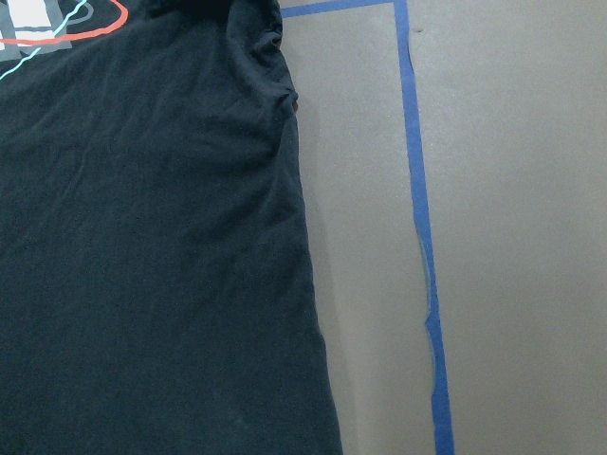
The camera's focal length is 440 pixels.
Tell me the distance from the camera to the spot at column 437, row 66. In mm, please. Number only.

319

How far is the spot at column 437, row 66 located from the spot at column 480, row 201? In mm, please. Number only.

109

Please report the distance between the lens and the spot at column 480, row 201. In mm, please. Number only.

280

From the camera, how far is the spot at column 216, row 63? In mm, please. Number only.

350

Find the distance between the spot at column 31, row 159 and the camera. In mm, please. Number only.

348

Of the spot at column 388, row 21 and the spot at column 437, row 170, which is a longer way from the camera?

spot at column 388, row 21

